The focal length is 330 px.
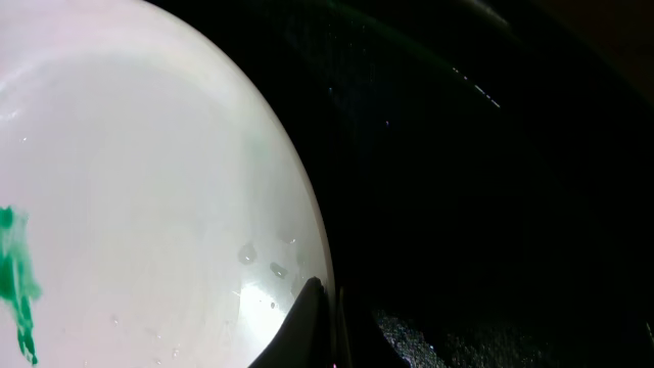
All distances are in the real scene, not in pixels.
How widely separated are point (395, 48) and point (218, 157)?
66mm

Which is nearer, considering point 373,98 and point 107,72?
point 373,98

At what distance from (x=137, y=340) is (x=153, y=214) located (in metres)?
0.05

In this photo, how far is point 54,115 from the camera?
5.02 inches

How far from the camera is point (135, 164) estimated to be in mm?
119

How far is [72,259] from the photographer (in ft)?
0.42

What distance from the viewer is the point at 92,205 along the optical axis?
4.88 inches

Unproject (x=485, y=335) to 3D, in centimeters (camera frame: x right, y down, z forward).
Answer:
(4.8, 4.5, 9.7)

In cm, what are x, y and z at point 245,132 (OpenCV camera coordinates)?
(-2.6, -1.7, 10.9)

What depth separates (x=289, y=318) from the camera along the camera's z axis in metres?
0.07

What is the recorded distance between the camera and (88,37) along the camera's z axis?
12.1 centimetres

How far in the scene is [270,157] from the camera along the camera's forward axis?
10.7cm

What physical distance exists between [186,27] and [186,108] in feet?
0.09

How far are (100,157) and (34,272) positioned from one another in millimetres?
56

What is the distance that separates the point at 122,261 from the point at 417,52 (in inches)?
4.90

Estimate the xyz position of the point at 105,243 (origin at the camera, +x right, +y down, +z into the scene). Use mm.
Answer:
(-82, 23, 123)

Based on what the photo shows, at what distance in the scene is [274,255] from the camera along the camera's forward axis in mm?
107

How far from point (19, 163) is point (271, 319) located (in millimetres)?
120

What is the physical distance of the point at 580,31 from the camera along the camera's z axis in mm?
89

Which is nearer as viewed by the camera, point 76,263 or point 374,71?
point 374,71
